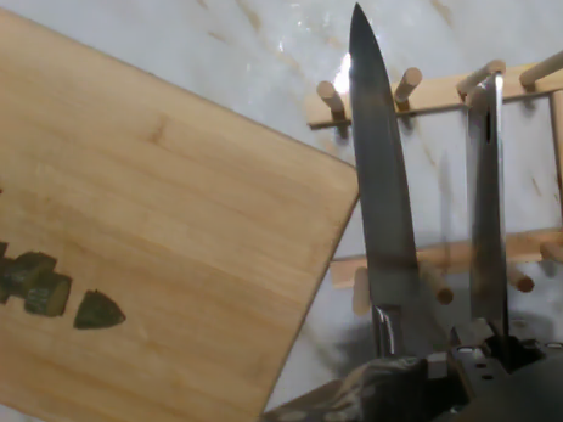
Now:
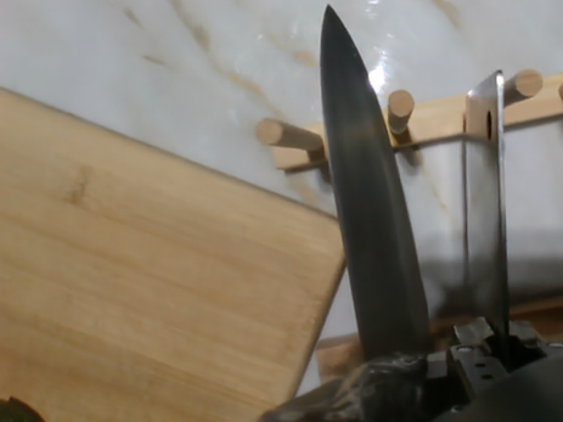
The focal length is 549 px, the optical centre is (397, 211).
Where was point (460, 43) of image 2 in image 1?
[450, 38]
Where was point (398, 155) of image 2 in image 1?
[398, 120]
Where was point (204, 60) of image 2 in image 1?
[255, 38]
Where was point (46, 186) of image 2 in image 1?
[132, 128]
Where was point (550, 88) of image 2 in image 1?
[513, 75]
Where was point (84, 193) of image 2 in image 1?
[161, 136]
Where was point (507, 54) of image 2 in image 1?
[485, 49]
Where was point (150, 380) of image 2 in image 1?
[206, 280]
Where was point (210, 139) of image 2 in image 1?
[257, 100]
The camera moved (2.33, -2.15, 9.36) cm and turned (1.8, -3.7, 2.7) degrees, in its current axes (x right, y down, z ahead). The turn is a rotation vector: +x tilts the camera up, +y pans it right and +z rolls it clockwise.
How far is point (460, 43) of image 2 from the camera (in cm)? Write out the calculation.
Same point in image 1: (450, 38)
Lens distortion: small
Without the rotation = (450, 38) rotated by (-1.8, 3.7, -2.7) degrees = (478, 52)
Shift in x = 478 − 460 = 18 px
Pixels from centre = 478 − 397 = 81 px
Depth = (focal length × move right − pixels from centre × move ahead) ÷ shift = (549 × 2.33 − 81 × 9.36) ÷ 18 = (1279.17 − 758.16) ÷ 18 = 521.01 ÷ 18 = 28.9 cm
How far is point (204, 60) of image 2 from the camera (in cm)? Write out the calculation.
Same point in image 1: (255, 38)
Lens distortion: small
Without the rotation = (255, 38) rotated by (-1.8, 3.7, -2.7) degrees = (286, 65)
Shift in x = 286 − 204 = 82 px
Pixels from centre = 286 − 397 = -111 px
Depth = (focal length × move right − pixels from centre × move ahead) ÷ shift = (549 × 2.33 − (-111) × 9.36) ÷ 82 = (1279.17 − (-1038.96)) ÷ 82 = 2318.13 ÷ 82 = 28.3 cm
